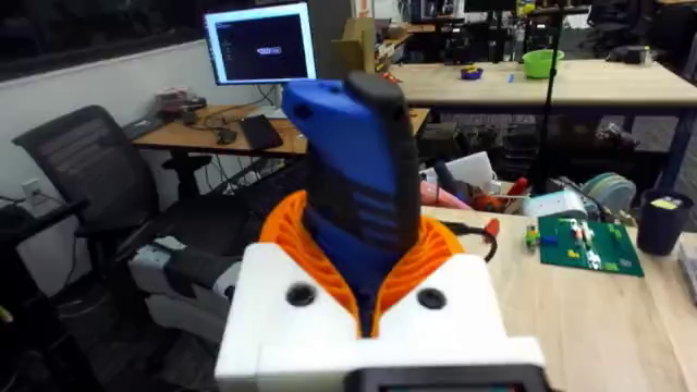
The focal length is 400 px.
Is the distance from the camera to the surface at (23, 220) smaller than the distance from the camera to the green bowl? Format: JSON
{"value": true}
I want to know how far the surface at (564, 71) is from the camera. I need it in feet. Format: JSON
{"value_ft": 8.1}
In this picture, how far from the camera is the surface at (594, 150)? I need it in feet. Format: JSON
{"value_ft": 6.7}
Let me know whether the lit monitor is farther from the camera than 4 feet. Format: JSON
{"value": true}
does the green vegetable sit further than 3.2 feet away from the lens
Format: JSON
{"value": null}
